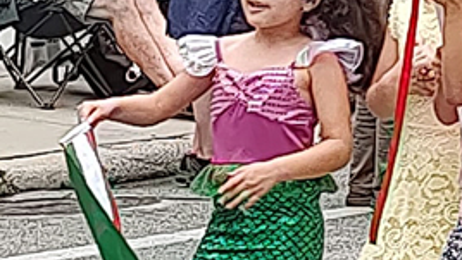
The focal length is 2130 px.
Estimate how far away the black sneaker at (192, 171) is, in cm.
916.4
